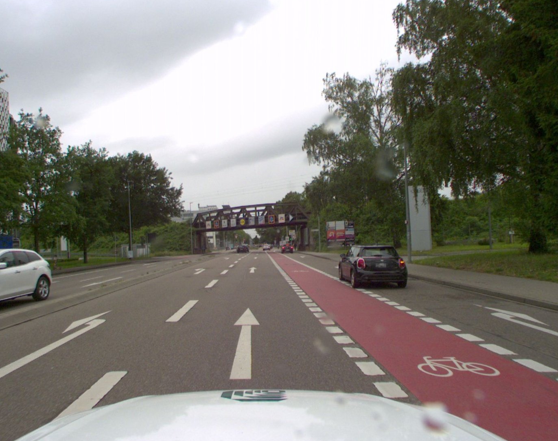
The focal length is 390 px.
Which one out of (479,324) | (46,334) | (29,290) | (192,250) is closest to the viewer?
(46,334)

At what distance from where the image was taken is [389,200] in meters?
40.6

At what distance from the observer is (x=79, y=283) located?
17943mm

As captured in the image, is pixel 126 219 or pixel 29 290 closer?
pixel 29 290

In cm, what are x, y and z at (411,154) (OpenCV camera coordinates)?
(627, -308, 1986)

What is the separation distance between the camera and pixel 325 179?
139 ft

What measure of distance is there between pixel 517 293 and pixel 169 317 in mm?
8679

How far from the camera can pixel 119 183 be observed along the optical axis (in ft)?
163

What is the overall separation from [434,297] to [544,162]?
7467 mm

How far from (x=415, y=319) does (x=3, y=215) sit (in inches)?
1312

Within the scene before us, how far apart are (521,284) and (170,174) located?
47772mm

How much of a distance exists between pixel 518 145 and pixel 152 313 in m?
14.7

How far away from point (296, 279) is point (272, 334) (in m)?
9.45

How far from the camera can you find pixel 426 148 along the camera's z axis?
17.2 meters

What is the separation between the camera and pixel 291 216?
6947 cm

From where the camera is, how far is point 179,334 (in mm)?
6613

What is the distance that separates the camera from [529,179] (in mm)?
13604

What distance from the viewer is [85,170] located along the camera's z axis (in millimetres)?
43374

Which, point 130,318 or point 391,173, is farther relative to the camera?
point 391,173

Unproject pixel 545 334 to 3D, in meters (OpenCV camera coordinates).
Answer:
(4.24, 1.81, 6.64)

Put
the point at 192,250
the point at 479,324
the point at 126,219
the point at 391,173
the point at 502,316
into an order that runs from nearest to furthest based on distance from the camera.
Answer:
the point at 479,324 < the point at 502,316 < the point at 391,173 < the point at 126,219 < the point at 192,250

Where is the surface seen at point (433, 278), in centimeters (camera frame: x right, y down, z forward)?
(553, 211, 1484)
